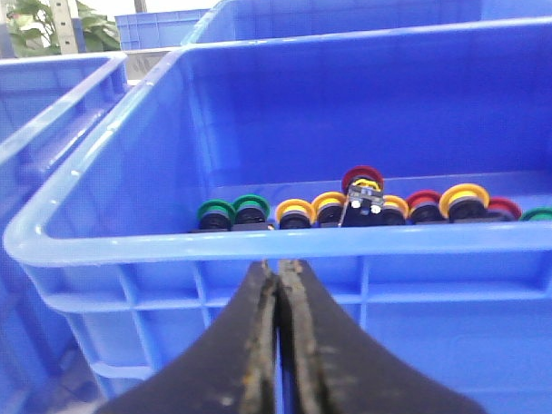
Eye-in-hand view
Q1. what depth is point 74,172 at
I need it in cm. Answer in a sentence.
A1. Point 74,172 sits about 23.0 centimetres away.

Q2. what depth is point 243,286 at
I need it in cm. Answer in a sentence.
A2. Point 243,286 sits about 9.9 centimetres away.

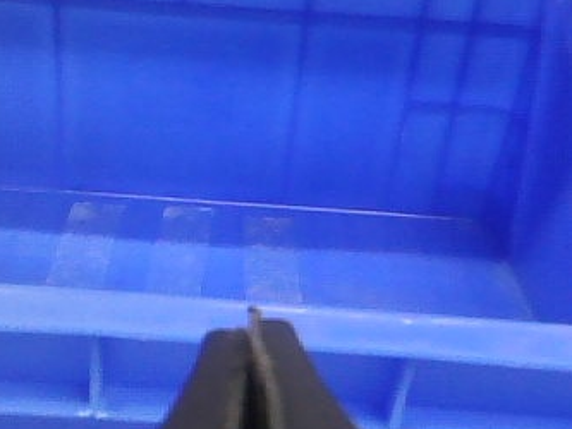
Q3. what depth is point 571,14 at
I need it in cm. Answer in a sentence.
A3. Point 571,14 sits about 41.5 centimetres away.

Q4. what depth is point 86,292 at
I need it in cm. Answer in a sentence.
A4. Point 86,292 sits about 18.2 centimetres away.

